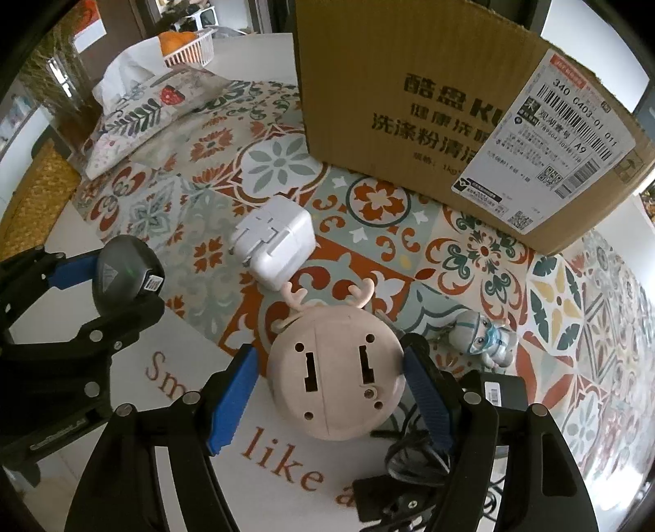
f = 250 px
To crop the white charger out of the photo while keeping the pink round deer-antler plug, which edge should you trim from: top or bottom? Top
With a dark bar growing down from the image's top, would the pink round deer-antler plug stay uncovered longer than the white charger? Yes
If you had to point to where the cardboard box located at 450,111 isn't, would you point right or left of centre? Left
